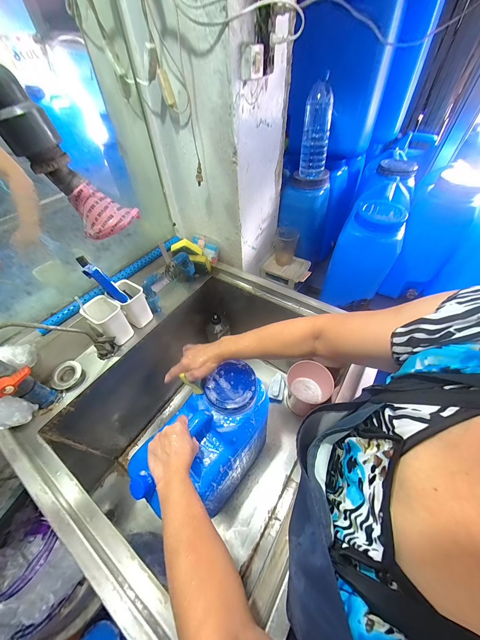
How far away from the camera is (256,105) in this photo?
21.30 inches

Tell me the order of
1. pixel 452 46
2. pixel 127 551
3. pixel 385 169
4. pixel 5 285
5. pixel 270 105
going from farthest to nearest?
pixel 452 46 > pixel 385 169 > pixel 270 105 > pixel 5 285 > pixel 127 551

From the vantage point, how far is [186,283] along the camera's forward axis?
2.674 feet

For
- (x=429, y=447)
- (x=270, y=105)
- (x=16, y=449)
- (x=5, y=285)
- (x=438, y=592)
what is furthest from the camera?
(x=270, y=105)

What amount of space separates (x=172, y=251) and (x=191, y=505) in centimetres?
68.7

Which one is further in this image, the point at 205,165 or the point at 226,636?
the point at 205,165

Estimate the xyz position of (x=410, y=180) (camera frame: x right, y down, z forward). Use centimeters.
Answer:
(61.6, -50.4, 83.7)

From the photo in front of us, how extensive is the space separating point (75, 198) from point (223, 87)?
427 mm

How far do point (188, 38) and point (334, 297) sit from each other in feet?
2.417

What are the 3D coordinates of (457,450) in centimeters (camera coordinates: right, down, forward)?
(15.4, 9.2, 16.4)

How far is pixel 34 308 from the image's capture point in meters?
0.577

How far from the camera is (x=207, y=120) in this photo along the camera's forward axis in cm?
53.2

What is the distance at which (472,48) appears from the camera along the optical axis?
1.209 metres

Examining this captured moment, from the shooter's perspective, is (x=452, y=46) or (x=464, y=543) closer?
(x=464, y=543)

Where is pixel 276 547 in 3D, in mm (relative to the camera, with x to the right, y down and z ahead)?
(60, 372, 379)

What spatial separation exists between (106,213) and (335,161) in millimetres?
941

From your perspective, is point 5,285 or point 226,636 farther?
point 5,285

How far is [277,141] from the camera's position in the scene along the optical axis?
0.683 metres

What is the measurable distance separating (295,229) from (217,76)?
1.792 feet

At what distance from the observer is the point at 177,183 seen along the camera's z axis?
0.716 metres

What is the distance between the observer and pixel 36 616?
46.6 cm

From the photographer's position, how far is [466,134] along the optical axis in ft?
3.443

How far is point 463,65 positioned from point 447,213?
122.5cm
